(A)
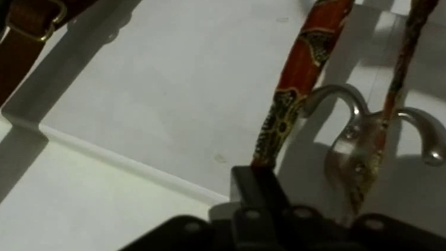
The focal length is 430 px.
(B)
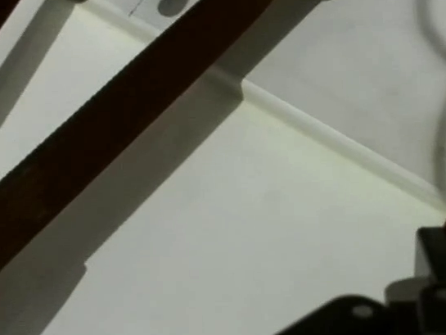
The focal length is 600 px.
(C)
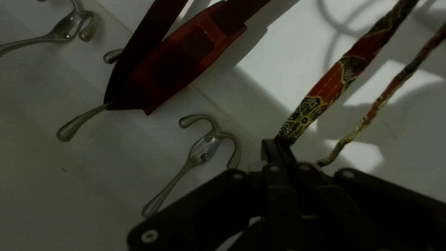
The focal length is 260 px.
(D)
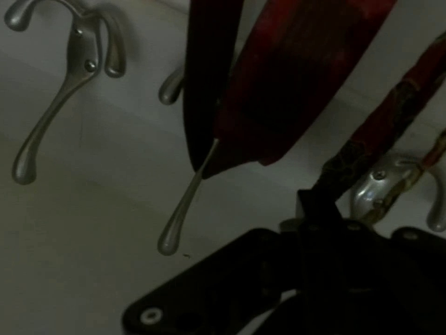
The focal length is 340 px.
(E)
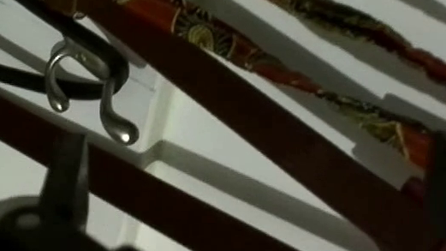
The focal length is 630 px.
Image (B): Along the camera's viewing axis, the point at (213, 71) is 0.312 metres out.
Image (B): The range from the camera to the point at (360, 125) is 0.293 metres.
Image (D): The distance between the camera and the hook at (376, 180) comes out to 0.175 metres.
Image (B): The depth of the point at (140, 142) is 0.315 metres.
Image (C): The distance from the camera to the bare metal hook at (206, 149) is 0.254 metres.
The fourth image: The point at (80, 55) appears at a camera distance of 0.204 metres.
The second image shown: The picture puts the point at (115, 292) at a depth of 0.288 metres.
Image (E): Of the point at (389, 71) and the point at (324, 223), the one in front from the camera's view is the point at (389, 71).
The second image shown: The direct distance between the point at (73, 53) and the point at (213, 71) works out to 0.077 metres.
